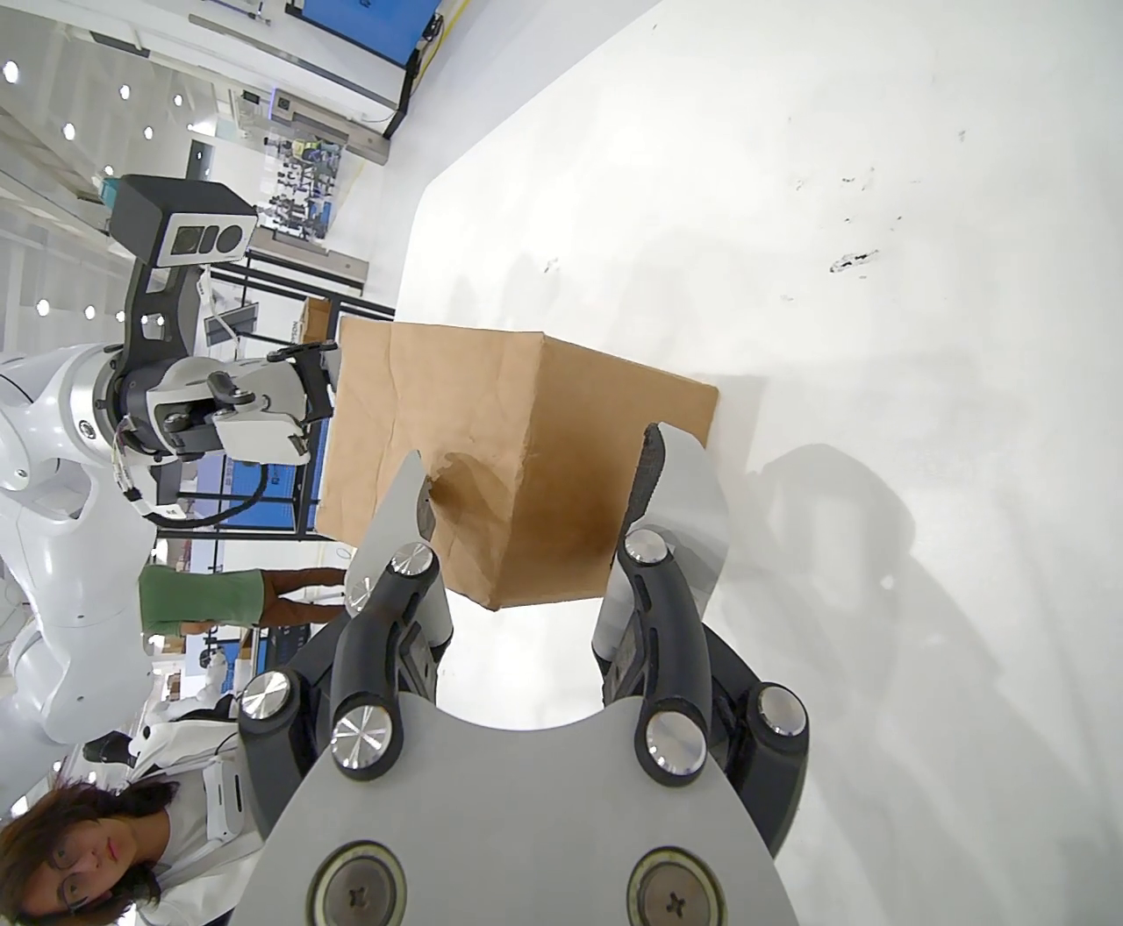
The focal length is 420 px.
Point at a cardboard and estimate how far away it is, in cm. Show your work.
Position in the image: (524, 429)
Edge pixels: (459, 592), (539, 333)
Apparent size = sqrt((539 - 459)^2 + (592 - 333)^2) = 271 px
Actual size ≈ 7.7 cm
Distance = focal length * actual size / apparent size = 420 * 7.7 / 271 = 11.9 cm
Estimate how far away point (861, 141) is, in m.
0.117
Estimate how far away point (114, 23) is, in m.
2.437
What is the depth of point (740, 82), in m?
0.155
